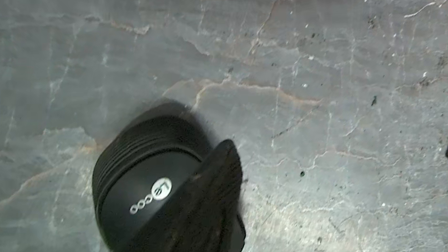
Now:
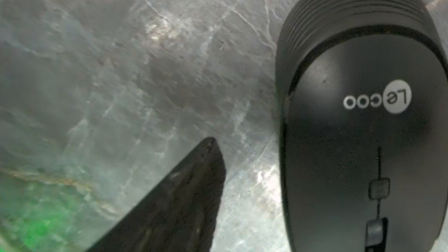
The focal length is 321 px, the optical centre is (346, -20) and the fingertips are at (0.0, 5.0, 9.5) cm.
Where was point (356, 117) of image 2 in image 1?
[140, 214]
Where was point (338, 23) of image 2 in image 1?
[114, 171]
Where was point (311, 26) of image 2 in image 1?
[103, 178]
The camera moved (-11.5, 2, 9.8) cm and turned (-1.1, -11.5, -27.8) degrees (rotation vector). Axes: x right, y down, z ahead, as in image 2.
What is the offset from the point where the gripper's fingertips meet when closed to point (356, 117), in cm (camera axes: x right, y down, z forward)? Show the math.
In image 1: (140, 214)
Lens distortion: small
Without the rotation = (140, 214) rotated by (1.1, 11.5, 27.8) degrees = (152, 85)
Disparity in x = 152 - 356 = -204 px
Pixels from centre = 152 - 346 = -194 px
Depth = (focal length × move right - pixels from centre × move ahead) / disparity = (321 × (-11.5) - (-194) × 9.8) / (-204) = (-3691.5 - (-1901.2)) / (-204) = -1790.3 / (-204) = 8.8 cm
Right of the camera ≈ 0.3 cm
Down from the camera ≈ 3.5 cm
Offset = (right, down, depth) - fingertips = (0.3, 3.5, 8.8) - (0.0, 5.0, 9.5) = (0.3, -1.5, -0.7) cm
If I closed now, would that point be between the fingertips? maybe
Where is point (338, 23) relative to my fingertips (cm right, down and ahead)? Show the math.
In image 1: (114, 171)
Lens distortion: small
Without the rotation = (114, 171) rotated by (1.1, 11.5, 27.8) degrees = (150, 41)
Disparity in x = 150 - 338 = -188 px
Pixels from centre = 150 - 346 = -196 px
Depth = (focal length × move right - pixels from centre × move ahead) / disparity = (321 × (-11.5) - (-196) × 9.8) / (-188) = (-3691.5 - (-1920.8)) / (-188) = -1770.7 / (-188) = 9.4 cm
Right of the camera = (x - centre x) × depth / focal length = (338 - 346) × 9.4 / 321 = -0.2 cm
Down from the camera = (y - centre y) × depth / focal length = (23 - (-20)) × 9.4 / 321 = 1.3 cm
Offset = (right, down, depth) - fingertips = (-0.2, 1.3, 9.4) - (0.0, 5.0, 9.5) = (-0.2, -3.7, -0.1) cm
If I closed now, would that point be between the fingertips? no
